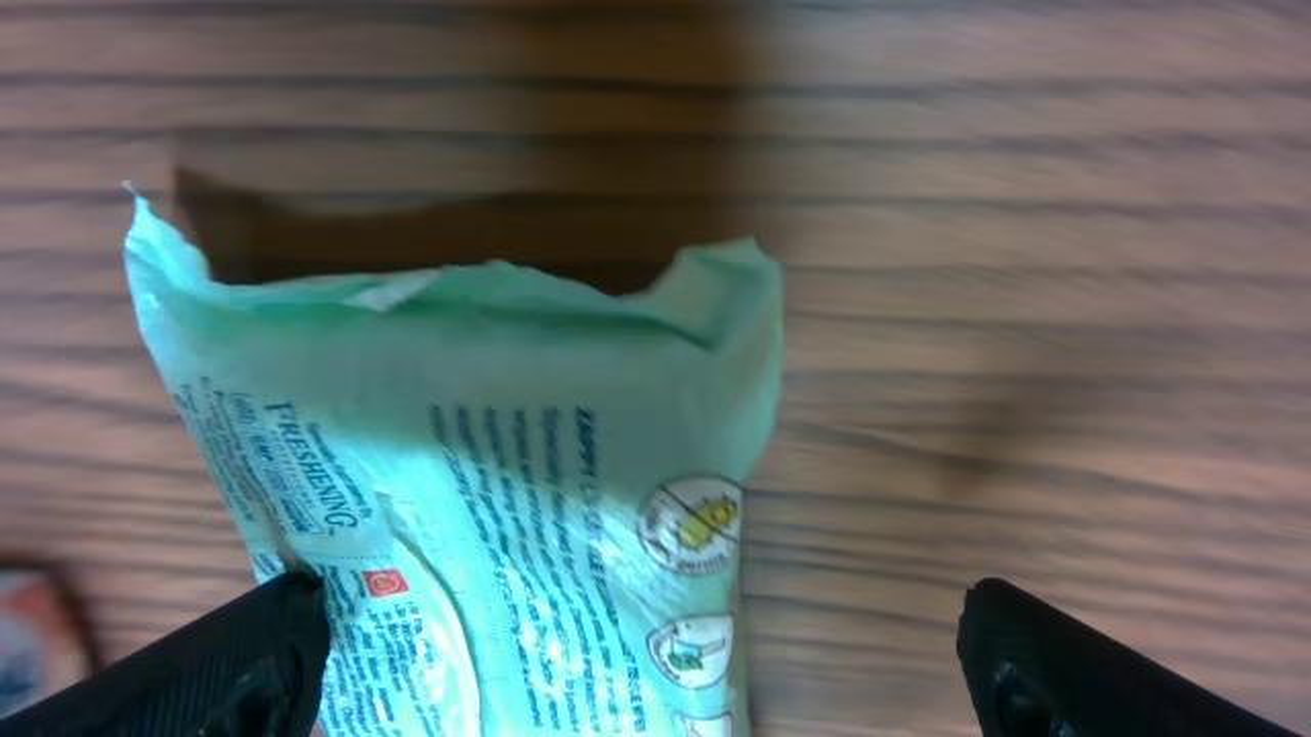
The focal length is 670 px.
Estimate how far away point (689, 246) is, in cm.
8.7
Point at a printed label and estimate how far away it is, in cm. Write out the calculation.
Location: (689, 523)
Opposite edges: (640, 525), (738, 525)
Size in the image = 738 - 640 = 98 px
Physical size ≈ 1.2 cm
Depth = focal length × physical size / size in the image = 670 × 1.2 / 98 = 8.2 cm
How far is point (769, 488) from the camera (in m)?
0.106
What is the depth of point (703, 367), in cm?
7.4
